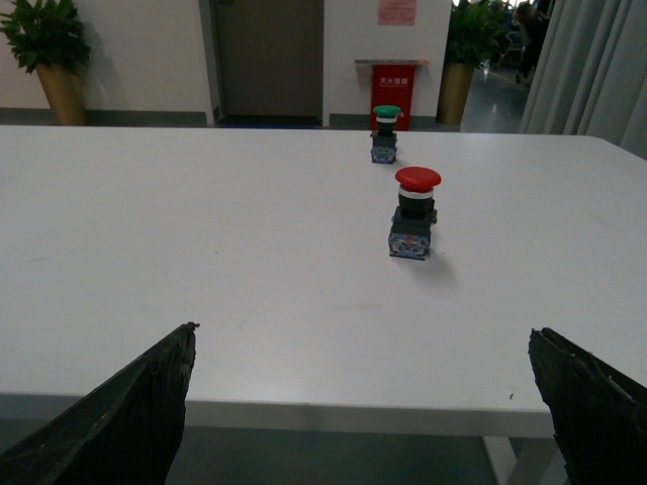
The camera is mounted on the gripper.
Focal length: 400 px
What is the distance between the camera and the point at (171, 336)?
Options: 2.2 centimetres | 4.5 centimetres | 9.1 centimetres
9.1 centimetres
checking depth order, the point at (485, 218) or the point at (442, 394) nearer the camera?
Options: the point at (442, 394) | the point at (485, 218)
the point at (442, 394)
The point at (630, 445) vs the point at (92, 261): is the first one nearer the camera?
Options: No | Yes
Yes
